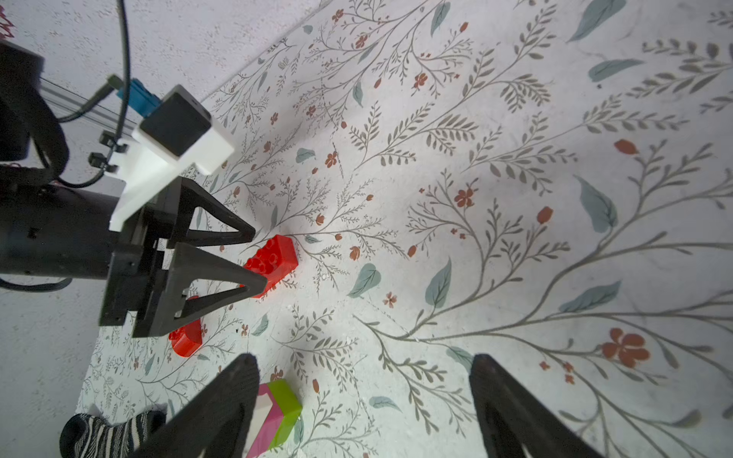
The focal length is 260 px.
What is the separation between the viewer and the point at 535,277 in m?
0.147

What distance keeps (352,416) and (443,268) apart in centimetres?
12.1

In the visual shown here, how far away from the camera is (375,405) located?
180mm

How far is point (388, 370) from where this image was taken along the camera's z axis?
0.593 ft

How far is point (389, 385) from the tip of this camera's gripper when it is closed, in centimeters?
10.0

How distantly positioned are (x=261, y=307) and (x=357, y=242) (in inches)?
5.24

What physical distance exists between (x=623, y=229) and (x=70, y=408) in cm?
93.4

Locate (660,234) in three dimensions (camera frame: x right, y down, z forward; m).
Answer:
(0.144, 0.005, 0.123)

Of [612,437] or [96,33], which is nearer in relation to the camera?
[612,437]

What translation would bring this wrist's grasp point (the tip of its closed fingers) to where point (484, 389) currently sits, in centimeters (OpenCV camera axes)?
(4.1, 0.2, -0.8)

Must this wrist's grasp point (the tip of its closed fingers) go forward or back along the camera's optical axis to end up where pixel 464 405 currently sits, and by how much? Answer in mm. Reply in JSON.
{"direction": "forward", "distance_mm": 55}

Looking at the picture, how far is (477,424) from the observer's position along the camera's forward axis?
14.5cm

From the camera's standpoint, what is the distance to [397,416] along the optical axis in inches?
6.68

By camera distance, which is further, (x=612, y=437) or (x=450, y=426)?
(x=450, y=426)

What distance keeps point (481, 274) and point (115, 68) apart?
755 mm

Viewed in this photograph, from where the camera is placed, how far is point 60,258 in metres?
0.163

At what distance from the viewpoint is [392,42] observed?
261 millimetres

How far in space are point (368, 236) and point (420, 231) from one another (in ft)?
0.150

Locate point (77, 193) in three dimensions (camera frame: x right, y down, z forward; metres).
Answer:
(-0.189, -0.019, 0.169)

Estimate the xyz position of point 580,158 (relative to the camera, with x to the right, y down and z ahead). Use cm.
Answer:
(12.6, -3.5, 14.9)

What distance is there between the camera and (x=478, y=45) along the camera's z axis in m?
0.205

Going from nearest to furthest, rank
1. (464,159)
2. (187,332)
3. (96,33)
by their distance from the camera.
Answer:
(464,159)
(187,332)
(96,33)

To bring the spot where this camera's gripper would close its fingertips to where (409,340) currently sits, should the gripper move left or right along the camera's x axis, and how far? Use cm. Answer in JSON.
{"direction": "right", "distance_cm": 3.1}

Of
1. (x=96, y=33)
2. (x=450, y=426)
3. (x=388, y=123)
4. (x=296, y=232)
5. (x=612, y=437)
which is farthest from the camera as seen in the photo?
(x=96, y=33)

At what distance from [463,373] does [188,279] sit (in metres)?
0.200

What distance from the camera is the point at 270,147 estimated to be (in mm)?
340

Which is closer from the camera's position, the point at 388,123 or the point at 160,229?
the point at 160,229
